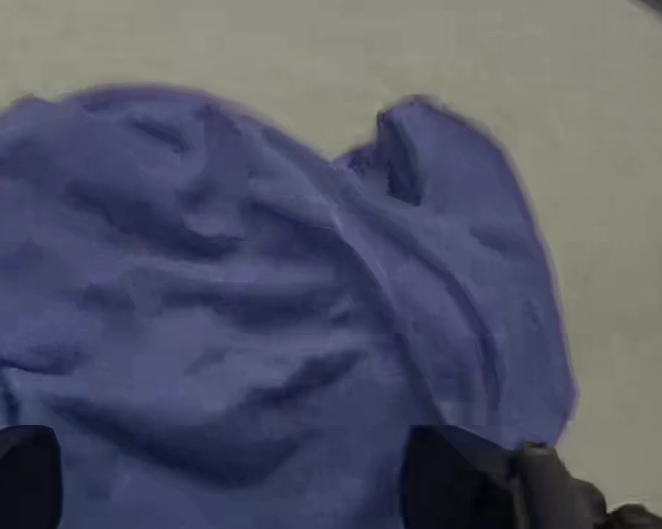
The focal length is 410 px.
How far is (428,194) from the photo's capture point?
0.21 meters

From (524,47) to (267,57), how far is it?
0.30 meters

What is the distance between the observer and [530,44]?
1.314 feet

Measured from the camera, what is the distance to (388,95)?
0.28m

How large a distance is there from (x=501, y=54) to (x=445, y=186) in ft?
0.83

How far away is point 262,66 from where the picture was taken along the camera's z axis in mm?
273

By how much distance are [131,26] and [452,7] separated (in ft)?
1.16

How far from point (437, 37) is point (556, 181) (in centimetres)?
18.6

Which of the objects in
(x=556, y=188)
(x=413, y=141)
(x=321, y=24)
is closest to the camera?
(x=413, y=141)

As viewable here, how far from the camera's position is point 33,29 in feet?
0.87

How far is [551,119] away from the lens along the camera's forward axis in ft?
1.03

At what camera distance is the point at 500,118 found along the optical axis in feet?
0.97

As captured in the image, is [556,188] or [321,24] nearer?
[556,188]

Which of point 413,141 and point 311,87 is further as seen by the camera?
point 311,87

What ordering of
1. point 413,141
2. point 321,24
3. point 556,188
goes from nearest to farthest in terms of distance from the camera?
1. point 413,141
2. point 556,188
3. point 321,24

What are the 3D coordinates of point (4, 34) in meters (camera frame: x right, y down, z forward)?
(-0.298, -0.225, 0.258)

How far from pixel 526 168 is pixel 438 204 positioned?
108 mm

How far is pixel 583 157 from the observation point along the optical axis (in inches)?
11.67

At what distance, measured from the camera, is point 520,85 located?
0.33 m

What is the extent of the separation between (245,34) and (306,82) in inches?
3.17

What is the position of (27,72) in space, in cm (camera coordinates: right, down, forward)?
(-22.8, -15.2, 23.1)

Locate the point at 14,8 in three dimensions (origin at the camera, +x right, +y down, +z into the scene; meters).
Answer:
(-0.323, -0.280, 0.285)
